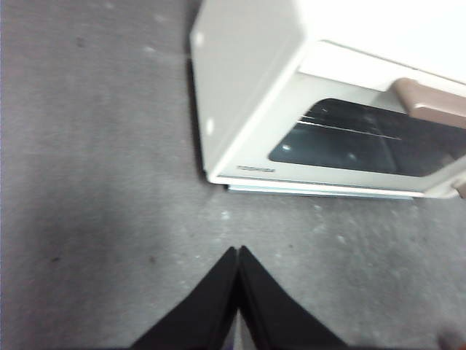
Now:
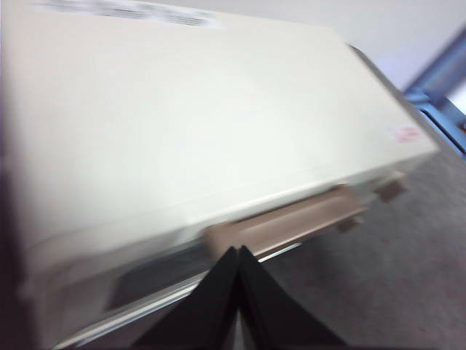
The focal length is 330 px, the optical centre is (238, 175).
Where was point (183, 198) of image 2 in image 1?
[390, 38]
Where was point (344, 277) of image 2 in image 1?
[445, 247]
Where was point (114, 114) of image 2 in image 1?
out of view
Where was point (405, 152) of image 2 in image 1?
out of view
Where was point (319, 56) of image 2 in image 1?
out of view
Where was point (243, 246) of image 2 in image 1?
on the gripper
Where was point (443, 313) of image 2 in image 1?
out of view
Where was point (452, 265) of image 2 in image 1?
out of view
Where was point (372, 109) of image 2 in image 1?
out of view
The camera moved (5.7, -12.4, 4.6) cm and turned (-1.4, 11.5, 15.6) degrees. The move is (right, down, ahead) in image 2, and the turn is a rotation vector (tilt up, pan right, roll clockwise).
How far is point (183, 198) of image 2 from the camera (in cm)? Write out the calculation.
Match in image 1: (390, 38)
Lens distortion: small
With the camera's turn undone = (390, 38) rotated by (1.4, -11.5, -15.6) degrees = (277, 11)
Parallax in y = 11 - 198 = -187 px
Pixels from centre = 11 - 175 = -164 px
Depth = (focal length * move down - pixels from centre * move ahead) / parallax = (330 * (-12.4) - (-164) * 4.6) / (-187) = (-4092 - (-754.4)) / (-187) = -3337.6 / (-187) = 17.8 cm
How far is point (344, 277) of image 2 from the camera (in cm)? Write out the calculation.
Match in image 1: (445, 247)
Lens distortion: small
With the camera's turn undone = (445, 247) rotated by (1.4, -11.5, -15.6) degrees = (371, 188)
Parallax in y = 188 - 277 = -89 px
Pixels from centre = 188 - 175 = 13 px
Depth = (focal length * move down - pixels from centre * move ahead) / parallax = (330 * (-12.4) - 13 * 4.6) / (-89) = (-4092 - 59.8) / (-89) = -4151.8 / (-89) = 46.6 cm
